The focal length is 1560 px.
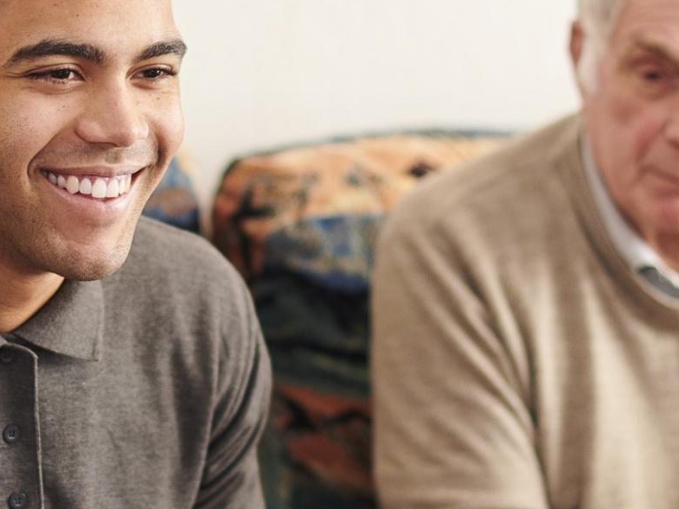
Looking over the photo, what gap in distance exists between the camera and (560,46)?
2.56 meters

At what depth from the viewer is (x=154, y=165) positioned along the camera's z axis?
1.37 meters

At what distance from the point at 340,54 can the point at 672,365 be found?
79 cm

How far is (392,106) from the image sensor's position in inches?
97.0

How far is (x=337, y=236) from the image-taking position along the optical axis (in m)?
2.08

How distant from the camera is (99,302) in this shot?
144 cm

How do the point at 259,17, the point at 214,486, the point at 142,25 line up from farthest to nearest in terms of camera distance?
the point at 259,17 → the point at 214,486 → the point at 142,25

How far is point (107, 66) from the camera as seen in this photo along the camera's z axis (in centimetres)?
130

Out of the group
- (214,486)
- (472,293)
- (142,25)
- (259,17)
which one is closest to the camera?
(142,25)

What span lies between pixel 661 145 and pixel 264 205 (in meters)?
0.54

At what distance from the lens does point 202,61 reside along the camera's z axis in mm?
2344

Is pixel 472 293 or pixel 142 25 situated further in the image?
pixel 472 293

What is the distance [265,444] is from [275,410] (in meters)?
0.05

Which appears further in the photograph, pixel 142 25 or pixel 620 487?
pixel 620 487

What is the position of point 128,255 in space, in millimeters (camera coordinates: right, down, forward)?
(-202, 1, 1493)

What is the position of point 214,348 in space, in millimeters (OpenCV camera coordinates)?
(-123, 92, 1520)

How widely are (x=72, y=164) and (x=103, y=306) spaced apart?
0.65 feet

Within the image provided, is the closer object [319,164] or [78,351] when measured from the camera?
[78,351]

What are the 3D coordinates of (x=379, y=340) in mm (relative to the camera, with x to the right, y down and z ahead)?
(48, 106, 1899)

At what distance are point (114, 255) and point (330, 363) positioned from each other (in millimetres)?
770

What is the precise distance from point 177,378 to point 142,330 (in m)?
0.06

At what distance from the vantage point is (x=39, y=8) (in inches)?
49.8

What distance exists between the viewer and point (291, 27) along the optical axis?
2.39 m
